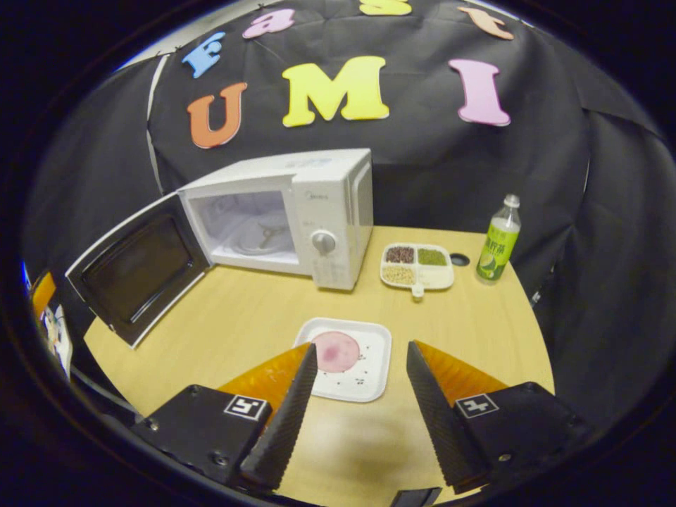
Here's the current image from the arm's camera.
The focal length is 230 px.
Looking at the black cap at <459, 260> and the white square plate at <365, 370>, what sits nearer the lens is the white square plate.
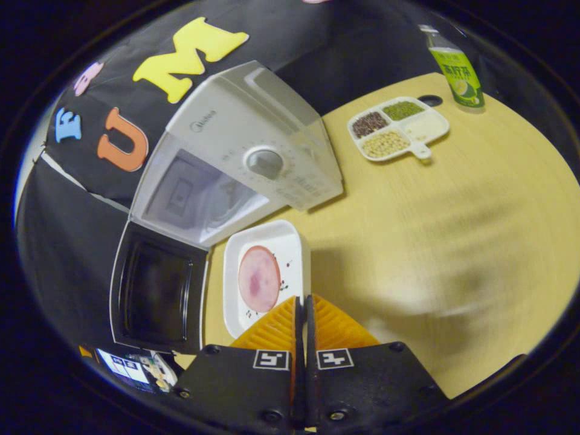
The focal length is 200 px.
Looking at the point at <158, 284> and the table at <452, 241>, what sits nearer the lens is the table at <452, 241>.
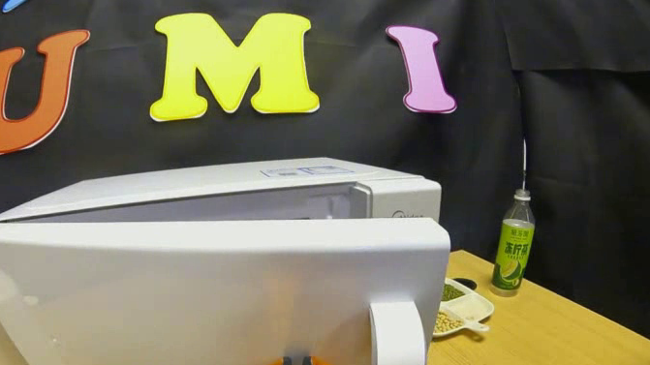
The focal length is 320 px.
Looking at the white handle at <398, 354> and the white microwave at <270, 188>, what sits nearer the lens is the white handle.
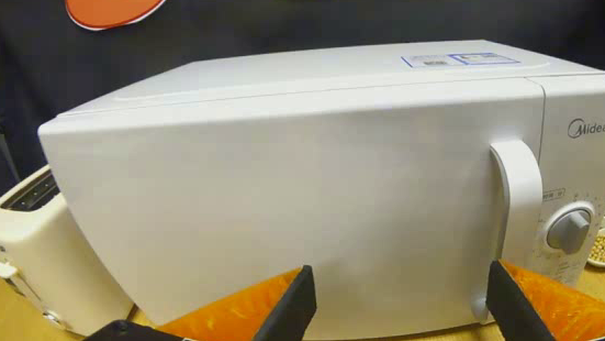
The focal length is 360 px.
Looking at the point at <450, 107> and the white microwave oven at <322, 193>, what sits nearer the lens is the point at <450, 107>.
